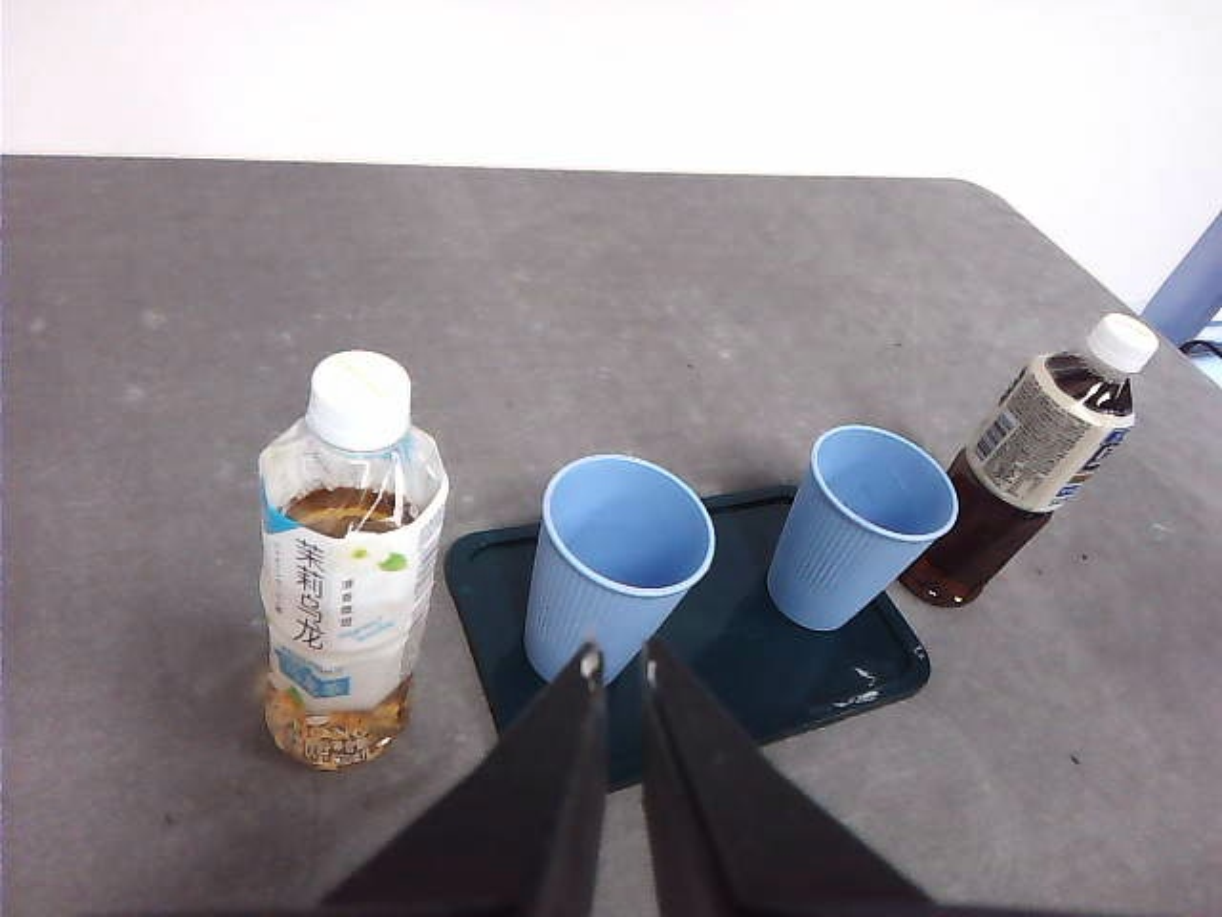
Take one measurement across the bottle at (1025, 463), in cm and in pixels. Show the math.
Real size ~ 21.1 cm
Edges: (922, 597), (1137, 321)
Size in pixels = sqrt((1137 - 922)**2 + (597 - 321)**2) = 350 px
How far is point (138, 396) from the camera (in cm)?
51.5
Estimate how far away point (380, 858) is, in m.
0.074
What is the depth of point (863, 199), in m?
0.970
